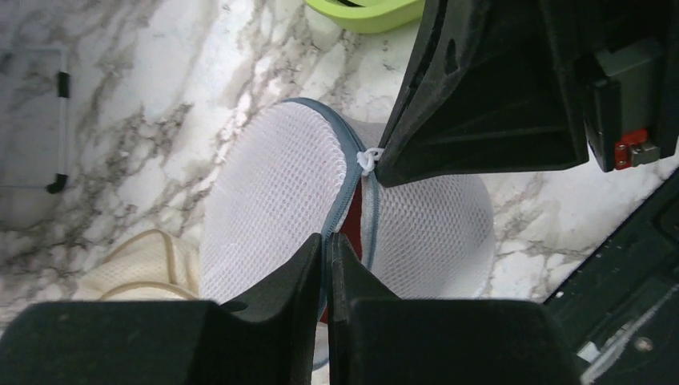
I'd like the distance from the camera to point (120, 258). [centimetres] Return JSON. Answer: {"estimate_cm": 33.9}
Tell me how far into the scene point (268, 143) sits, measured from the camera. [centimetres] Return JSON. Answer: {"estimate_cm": 20.3}
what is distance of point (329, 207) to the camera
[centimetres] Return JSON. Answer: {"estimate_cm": 15.4}
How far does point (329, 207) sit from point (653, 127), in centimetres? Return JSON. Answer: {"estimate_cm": 11.1}
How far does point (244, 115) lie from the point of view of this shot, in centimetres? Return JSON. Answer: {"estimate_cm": 34.7}
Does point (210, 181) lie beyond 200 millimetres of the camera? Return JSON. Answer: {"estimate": true}
